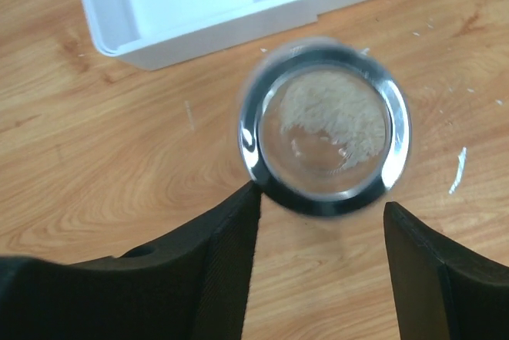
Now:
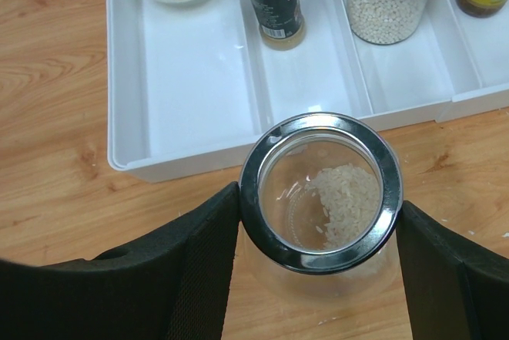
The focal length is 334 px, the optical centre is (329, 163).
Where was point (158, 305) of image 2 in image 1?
on the gripper
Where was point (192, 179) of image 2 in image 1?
[193, 63]
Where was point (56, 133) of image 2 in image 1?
[27, 20]
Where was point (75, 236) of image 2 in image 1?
[83, 133]
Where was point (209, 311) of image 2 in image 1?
on the gripper
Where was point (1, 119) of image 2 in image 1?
out of view
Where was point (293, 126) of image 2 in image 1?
moved
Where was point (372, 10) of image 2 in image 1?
out of view
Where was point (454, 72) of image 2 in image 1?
out of view
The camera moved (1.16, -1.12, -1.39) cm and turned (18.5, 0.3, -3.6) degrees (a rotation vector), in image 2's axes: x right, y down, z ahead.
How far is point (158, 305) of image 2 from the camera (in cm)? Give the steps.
Same point in image 1: it moves with the camera, so can't triangulate
Depth ≈ 6.2 cm
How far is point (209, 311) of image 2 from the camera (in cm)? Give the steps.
Same point in image 1: it moves with the camera, so can't triangulate
Depth ≈ 8.8 cm
